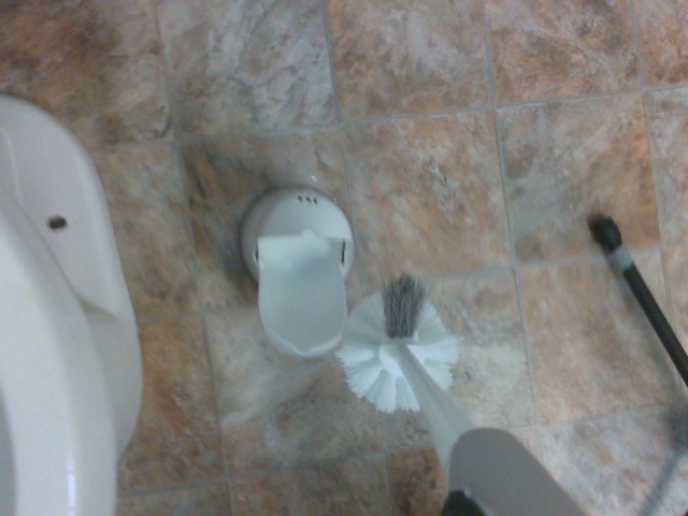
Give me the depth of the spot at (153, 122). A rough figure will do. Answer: 77 cm
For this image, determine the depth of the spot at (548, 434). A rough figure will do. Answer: 83 cm
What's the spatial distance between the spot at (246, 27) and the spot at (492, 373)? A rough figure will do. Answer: 52 cm
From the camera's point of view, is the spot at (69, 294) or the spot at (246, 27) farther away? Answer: The spot at (246, 27)
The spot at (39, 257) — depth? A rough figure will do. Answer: 43 cm
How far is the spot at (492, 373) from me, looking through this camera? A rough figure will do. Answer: 83 cm
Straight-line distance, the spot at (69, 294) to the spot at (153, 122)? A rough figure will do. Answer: 38 cm
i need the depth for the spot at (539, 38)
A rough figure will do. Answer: 83 cm
